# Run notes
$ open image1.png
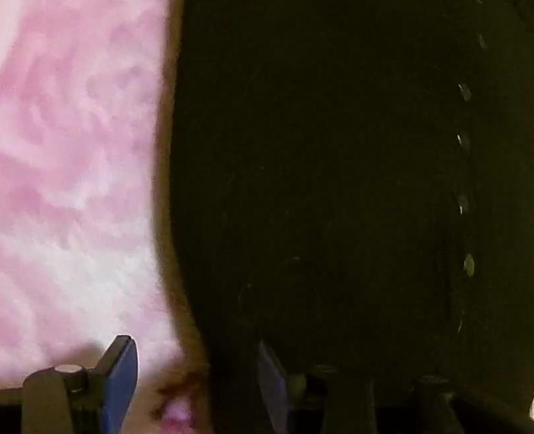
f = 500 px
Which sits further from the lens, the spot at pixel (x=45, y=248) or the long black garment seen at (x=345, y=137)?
The long black garment seen at (x=345, y=137)
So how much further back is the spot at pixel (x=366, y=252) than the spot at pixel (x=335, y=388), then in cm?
13.7 cm
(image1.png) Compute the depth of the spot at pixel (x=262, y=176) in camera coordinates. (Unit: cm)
20.6 cm
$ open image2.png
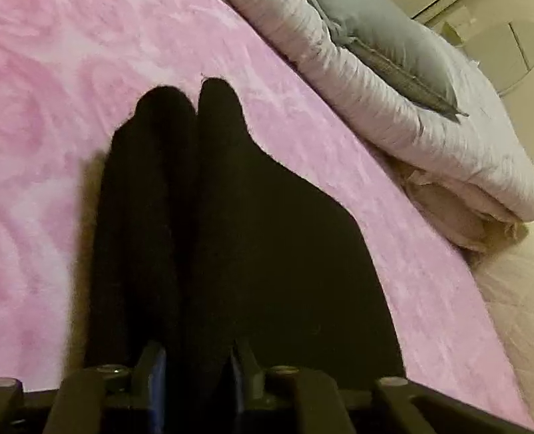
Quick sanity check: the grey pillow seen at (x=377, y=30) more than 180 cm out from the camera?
No
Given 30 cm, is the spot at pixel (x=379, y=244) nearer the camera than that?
No
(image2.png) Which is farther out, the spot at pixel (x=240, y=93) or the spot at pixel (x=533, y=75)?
The spot at pixel (x=533, y=75)
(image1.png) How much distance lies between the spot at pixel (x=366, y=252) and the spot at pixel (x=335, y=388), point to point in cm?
14.2 cm
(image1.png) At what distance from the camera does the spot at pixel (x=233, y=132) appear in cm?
20.1 cm
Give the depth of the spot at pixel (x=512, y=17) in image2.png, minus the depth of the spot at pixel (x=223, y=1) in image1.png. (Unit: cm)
179.7 cm
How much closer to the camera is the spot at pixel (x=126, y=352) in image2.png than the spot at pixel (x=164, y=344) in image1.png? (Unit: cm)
2.5 cm
